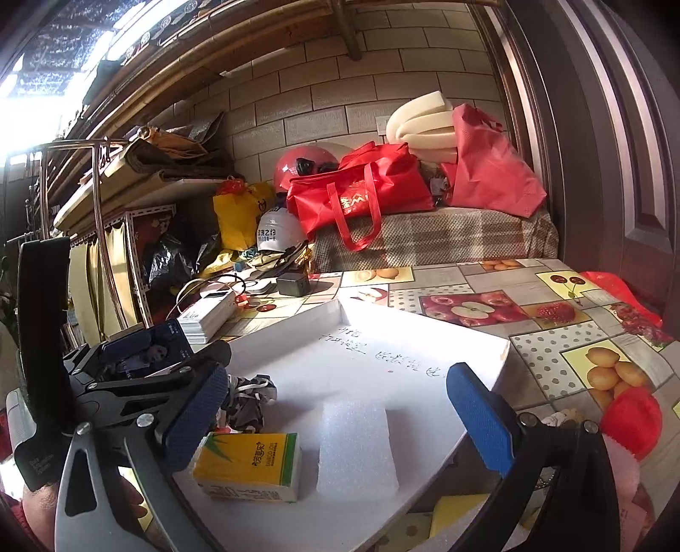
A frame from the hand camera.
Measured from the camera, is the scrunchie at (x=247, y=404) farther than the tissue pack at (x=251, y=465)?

yes

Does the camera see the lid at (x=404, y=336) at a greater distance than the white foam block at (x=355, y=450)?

yes

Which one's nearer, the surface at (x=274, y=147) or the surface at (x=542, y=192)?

surface at (x=542, y=192)

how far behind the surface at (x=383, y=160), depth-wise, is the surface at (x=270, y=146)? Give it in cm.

36.1

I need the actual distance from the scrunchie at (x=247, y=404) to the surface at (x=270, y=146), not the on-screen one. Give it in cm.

111.3

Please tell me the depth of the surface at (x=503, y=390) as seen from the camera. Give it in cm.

20.2

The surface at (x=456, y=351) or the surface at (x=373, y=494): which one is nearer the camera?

surface at (x=373, y=494)

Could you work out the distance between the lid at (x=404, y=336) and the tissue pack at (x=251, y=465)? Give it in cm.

22.3

